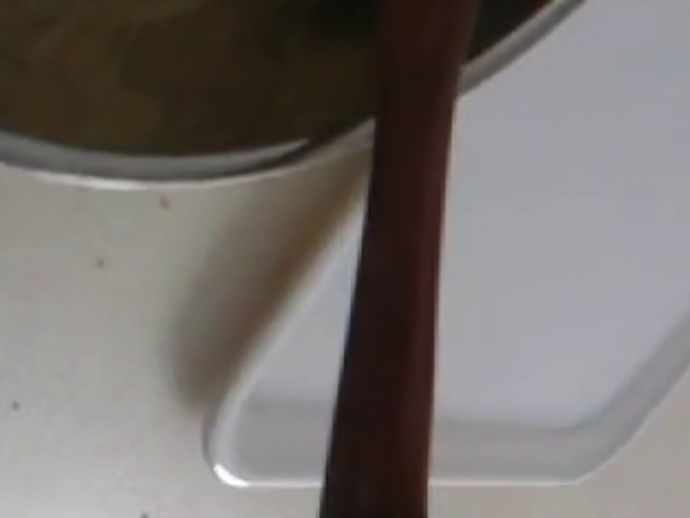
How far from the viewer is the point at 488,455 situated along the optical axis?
37.6 centimetres

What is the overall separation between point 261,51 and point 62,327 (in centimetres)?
10.3

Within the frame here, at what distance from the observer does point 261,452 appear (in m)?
0.274

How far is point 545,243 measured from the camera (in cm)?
31.6

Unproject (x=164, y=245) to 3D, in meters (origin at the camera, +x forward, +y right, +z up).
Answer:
(0.216, -0.036, 0.003)

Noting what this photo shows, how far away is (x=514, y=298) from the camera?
0.325 meters

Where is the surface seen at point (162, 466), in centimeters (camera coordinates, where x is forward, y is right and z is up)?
(26.1, -4.4, -5.0)

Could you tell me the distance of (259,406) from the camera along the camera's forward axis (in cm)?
26.9

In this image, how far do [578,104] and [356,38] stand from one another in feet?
0.528

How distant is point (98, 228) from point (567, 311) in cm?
19.4

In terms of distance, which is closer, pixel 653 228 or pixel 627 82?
pixel 627 82

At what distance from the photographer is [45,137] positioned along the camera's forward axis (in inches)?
3.87

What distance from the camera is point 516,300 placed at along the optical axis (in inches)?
12.86

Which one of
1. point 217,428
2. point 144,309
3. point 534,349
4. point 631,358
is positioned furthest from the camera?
point 631,358

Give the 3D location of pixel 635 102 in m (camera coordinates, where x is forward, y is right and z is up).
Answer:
(0.299, 0.080, 0.043)

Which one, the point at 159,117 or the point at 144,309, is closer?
the point at 159,117

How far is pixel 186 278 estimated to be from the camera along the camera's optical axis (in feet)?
0.740

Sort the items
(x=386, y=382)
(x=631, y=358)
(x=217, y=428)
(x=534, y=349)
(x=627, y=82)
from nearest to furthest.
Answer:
(x=386, y=382) → (x=217, y=428) → (x=627, y=82) → (x=534, y=349) → (x=631, y=358)

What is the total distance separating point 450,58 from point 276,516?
0.737 ft

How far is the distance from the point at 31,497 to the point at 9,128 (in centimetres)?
15.9

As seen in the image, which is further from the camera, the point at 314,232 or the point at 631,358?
the point at 631,358

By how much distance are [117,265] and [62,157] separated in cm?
11.3

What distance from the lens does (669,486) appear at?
57.9 cm
